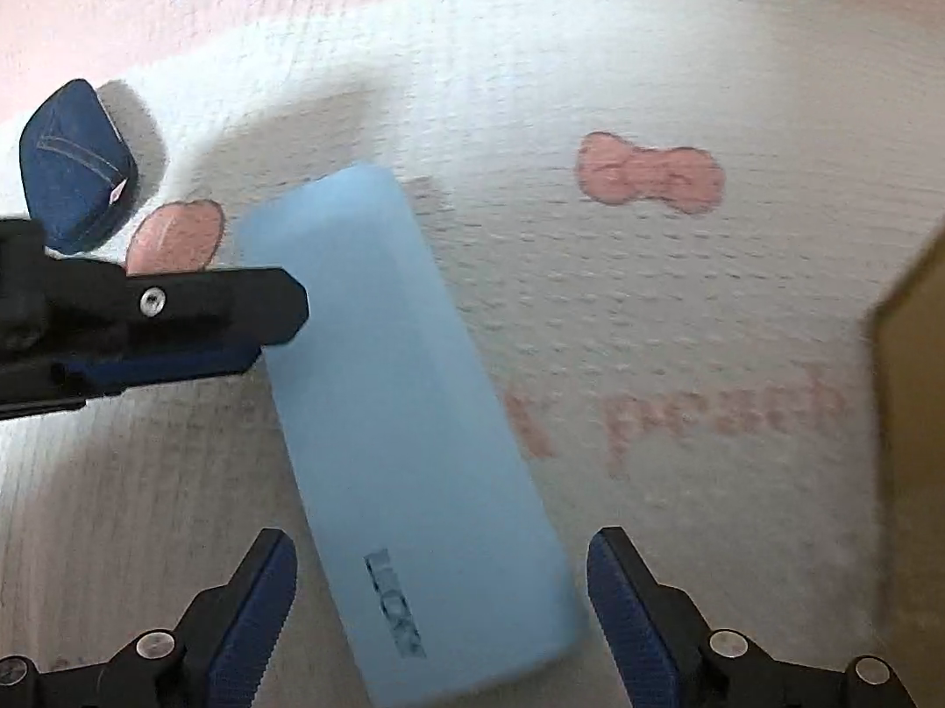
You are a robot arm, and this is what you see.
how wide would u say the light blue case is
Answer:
0.061 m
